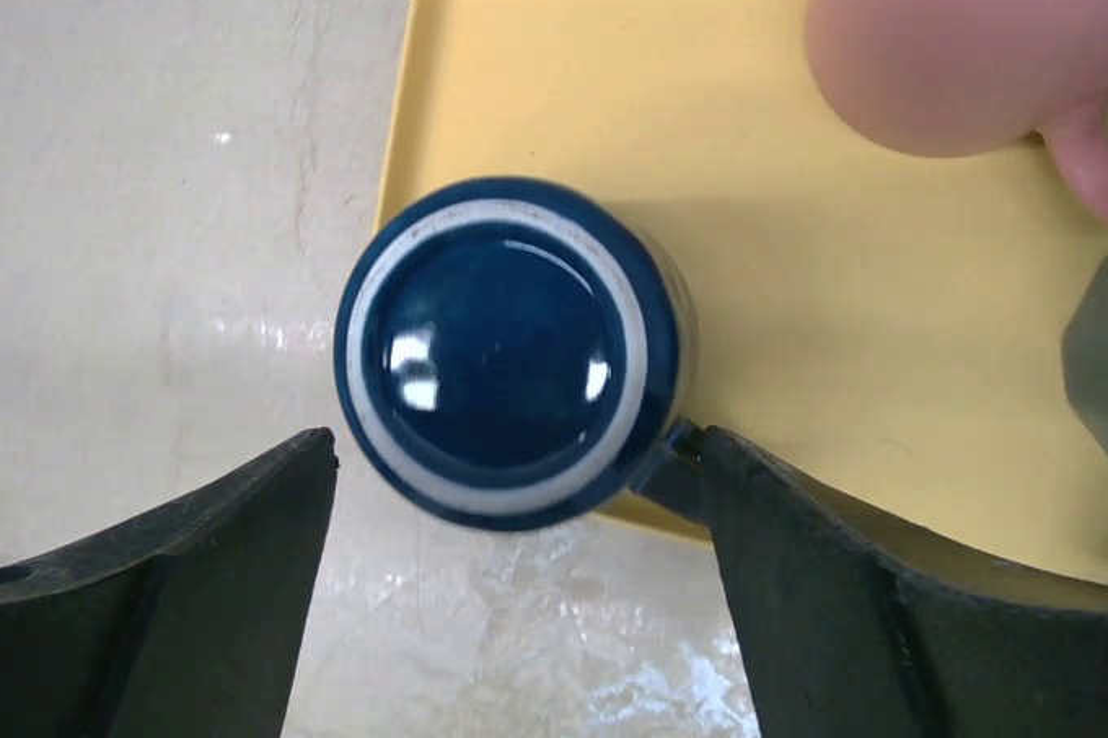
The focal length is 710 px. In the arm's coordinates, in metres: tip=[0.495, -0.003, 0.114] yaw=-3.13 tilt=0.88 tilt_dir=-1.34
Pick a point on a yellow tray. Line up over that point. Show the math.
Yellow tray: at (890, 269)
Going straight down, the gripper lands at: (525, 475)
Error right in the image: about 0.095 m
Error up in the image: about 0.055 m
Image right, in the arm's axes = (cos(yaw), sin(yaw)) = (cos(-3.13), sin(-3.13)) = (-1.000, -0.012)
Image up, in the arm's axes = (-sin(yaw), cos(yaw)) = (0.012, -1.000)
Move = error right * image right + error up * image up = 0.095 * (-1.000, -0.012) + 0.055 * (0.012, -1.000) = (-0.094, -0.056) m
New position = tip + move = (0.495, -0.003) + (-0.094, -0.056) = (0.401, -0.059) m
Distance to move = sqrt((-0.094)^2 + (-0.056)^2) = 0.109 m
Lined up already (within 0.02 m)? 0.109 >= 0.02, so no
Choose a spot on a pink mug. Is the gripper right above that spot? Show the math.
Pink mug: at (976, 49)
Going straight down, the gripper lands at: (525, 475)
Error right in the image: about 0.094 m
Error up in the image: about 0.088 m
Image right, in the arm's axes = (cos(yaw), sin(yaw)) = (cos(-3.13), sin(-3.13)) = (-1.000, -0.012)
Image up, in the arm's axes = (-sin(yaw), cos(yaw)) = (0.012, -1.000)
Move = error right * image right + error up * image up = 0.094 * (-1.000, -0.012) + 0.088 * (0.012, -1.000) = (-0.093, -0.089) m
New position = tip + move = (0.495, -0.003) + (-0.093, -0.089) = (0.402, -0.092) m
Distance to move = sqrt((-0.093)^2 + (-0.089)^2) = 0.129 m
Lined up (within 0.02 m)? 0.129 >= 0.02, so no
